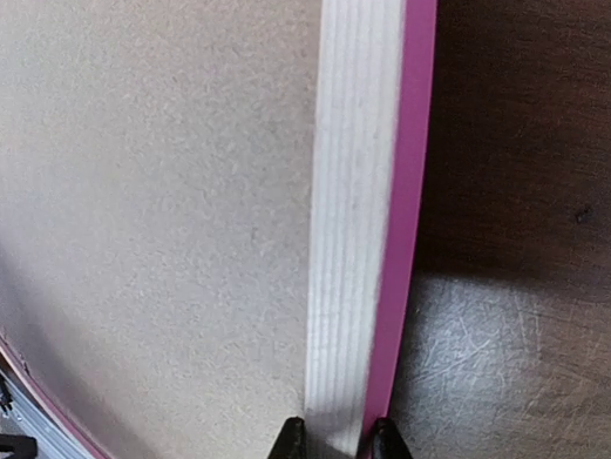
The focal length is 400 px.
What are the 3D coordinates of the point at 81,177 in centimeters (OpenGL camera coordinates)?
(-9.9, 2.2, -15.6)

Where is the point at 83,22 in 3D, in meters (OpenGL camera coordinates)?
(-0.095, 0.086, -0.135)

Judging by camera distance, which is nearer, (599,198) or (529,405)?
(599,198)

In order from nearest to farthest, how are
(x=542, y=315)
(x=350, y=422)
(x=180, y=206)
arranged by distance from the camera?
(x=350, y=422) → (x=542, y=315) → (x=180, y=206)

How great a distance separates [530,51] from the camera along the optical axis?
3.57 inches

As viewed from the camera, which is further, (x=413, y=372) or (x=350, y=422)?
(x=413, y=372)

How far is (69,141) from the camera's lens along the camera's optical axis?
155 mm

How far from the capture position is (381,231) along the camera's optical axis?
2.76 inches

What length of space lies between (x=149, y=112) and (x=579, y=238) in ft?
0.475

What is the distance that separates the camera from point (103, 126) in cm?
14.0

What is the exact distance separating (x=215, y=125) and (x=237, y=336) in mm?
71

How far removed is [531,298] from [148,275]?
0.458 feet

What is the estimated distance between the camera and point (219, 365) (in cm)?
14.3

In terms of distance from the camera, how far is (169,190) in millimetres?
131

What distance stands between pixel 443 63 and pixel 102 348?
0.682 ft

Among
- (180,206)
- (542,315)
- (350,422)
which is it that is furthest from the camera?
(180,206)

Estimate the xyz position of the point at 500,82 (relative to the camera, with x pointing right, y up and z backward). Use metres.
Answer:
(0.054, 0.042, -0.098)

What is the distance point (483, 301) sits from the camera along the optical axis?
0.385ft

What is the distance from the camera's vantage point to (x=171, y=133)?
0.124 metres

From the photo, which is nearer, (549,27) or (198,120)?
(549,27)

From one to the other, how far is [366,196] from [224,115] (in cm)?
6.2

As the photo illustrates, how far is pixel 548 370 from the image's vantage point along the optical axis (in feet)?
0.370
